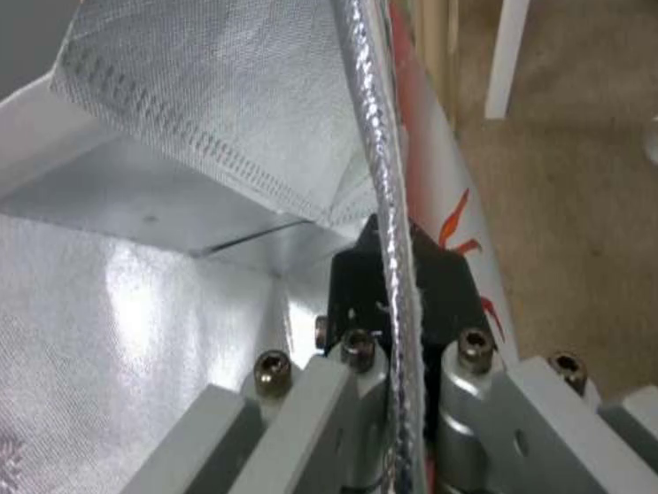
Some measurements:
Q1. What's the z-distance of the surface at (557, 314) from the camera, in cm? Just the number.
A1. 74

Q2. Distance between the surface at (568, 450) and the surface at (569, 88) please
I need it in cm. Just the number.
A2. 113

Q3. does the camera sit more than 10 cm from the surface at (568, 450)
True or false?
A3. False.

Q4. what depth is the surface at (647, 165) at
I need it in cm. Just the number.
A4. 86

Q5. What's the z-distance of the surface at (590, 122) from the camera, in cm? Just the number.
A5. 95

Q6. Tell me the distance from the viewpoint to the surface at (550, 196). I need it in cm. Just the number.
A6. 87

